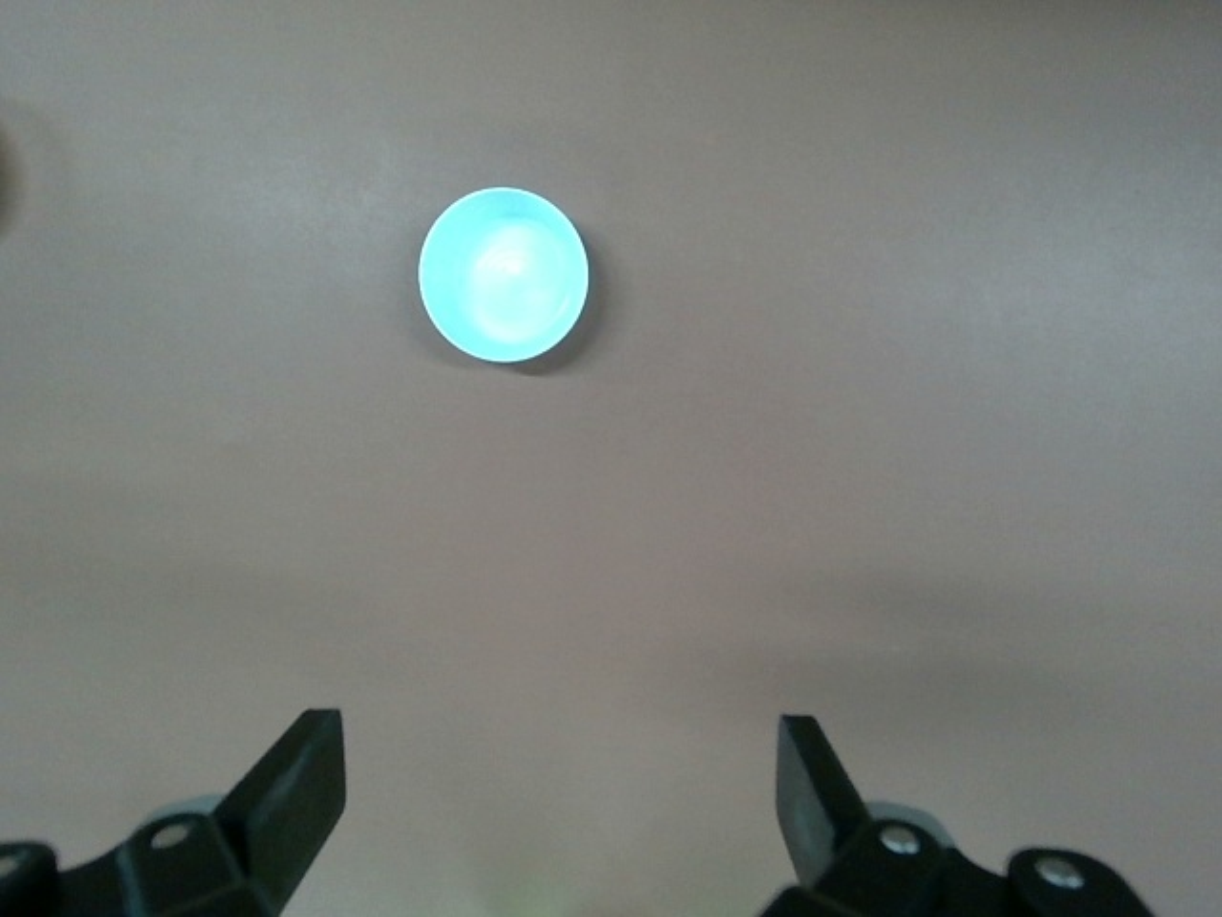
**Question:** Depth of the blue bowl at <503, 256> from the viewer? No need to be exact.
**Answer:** 0.55 meters

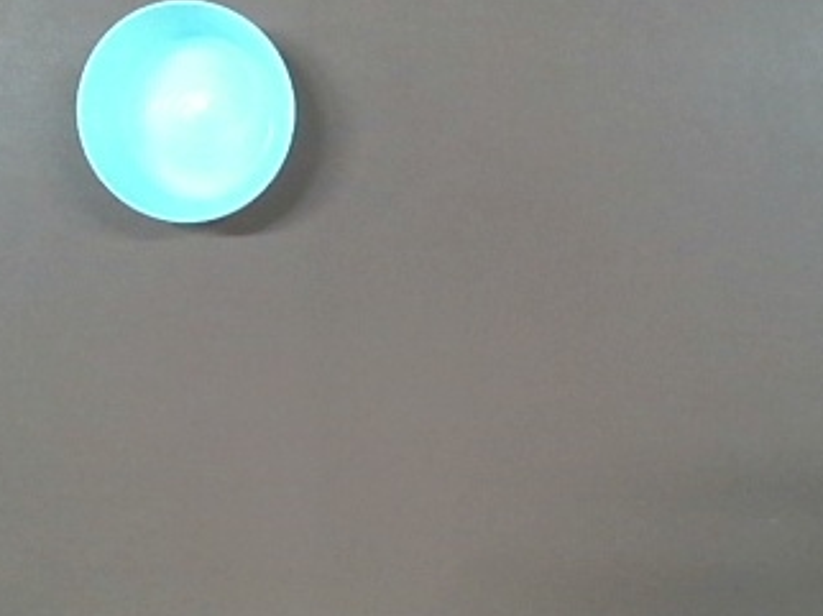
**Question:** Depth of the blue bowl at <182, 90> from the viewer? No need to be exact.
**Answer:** 0.57 meters

